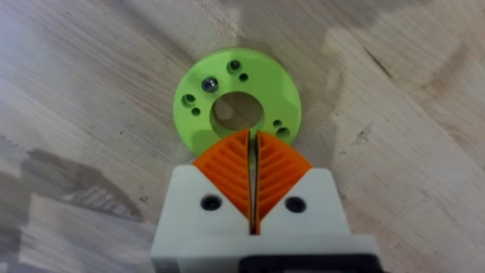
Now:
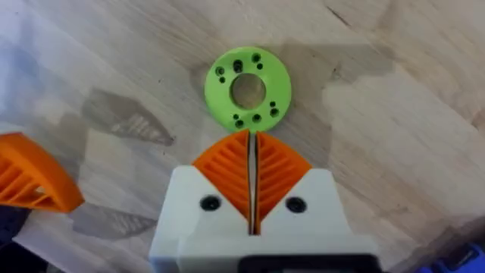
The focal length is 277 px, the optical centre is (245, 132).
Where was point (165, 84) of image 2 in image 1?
[130, 137]
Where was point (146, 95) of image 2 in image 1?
[104, 148]
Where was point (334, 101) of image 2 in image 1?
[354, 169]
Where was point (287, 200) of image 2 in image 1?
on the gripper
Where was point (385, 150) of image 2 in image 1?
[404, 222]
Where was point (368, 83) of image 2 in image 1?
[402, 150]
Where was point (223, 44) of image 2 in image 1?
hidden
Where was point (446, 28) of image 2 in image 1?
out of view
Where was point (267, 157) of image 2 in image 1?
on the gripper
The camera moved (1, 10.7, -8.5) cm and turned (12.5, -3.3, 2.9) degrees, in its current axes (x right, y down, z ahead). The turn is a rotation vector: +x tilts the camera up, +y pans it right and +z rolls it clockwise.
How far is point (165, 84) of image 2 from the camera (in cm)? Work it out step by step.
Same point in image 1: (130, 137)
Lens distortion: small
Without the rotation = (130, 137) rotated by (-12.5, 3.3, -2.9) degrees = (147, 203)
Parallax in y = 203 - 84 = 119 px
Pixels from centre = 203 - 132 = 71 px
Depth = (focal length * move down - pixels from centre * move ahead) / parallax = (277 * 10.7 - 71 * (-8.5)) / 119 = (2963.9 - (-603.5)) / 119 = 3567.4 / 119 = 30.0 cm
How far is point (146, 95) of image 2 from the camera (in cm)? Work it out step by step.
Same point in image 1: (104, 148)
Lens distortion: small
Without the rotation = (104, 148) rotated by (-12.5, 3.3, -2.9) degrees = (121, 216)
Parallax in y = 216 - 95 = 121 px
Pixels from centre = 216 - 132 = 84 px
Depth = (focal length * move down - pixels from centre * move ahead) / parallax = (277 * 10.7 - 84 * (-8.5)) / 121 = (2963.9 - (-714)) / 121 = 3677.9 / 121 = 30.4 cm
